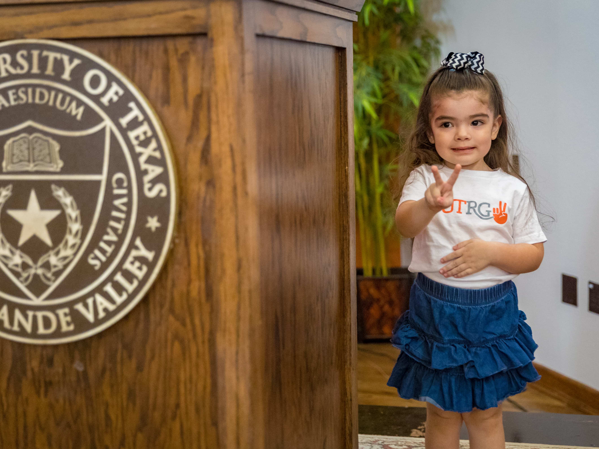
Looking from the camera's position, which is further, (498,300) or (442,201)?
(498,300)

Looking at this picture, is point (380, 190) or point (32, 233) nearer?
point (32, 233)

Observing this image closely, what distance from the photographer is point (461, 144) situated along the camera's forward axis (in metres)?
1.28

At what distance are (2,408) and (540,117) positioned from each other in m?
2.09

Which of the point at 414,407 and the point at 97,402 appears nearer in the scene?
the point at 97,402

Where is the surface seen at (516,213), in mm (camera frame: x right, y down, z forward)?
(468, -24, 1323)

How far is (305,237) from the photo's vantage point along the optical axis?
2.85 ft

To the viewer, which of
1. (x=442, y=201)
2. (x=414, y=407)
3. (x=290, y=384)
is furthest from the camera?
(x=414, y=407)

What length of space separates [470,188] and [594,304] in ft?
3.55

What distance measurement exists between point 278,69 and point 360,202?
225 cm

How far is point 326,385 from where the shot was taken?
95 cm

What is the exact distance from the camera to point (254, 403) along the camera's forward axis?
728 mm

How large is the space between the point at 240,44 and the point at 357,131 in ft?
7.20

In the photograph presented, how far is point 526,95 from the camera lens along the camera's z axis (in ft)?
7.82

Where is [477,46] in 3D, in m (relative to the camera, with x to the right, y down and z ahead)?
(0.78, -0.78, 2.70)

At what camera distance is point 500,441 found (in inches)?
53.1

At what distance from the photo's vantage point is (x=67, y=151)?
28.6 inches

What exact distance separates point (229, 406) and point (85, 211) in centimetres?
28

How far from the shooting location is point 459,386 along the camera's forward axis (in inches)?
50.7

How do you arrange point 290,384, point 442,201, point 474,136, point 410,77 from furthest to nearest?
point 410,77
point 474,136
point 442,201
point 290,384

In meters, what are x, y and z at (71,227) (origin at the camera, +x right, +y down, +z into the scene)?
(-0.27, 0.00, 0.73)

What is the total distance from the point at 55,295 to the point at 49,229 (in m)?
0.08

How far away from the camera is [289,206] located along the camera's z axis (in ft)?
2.68
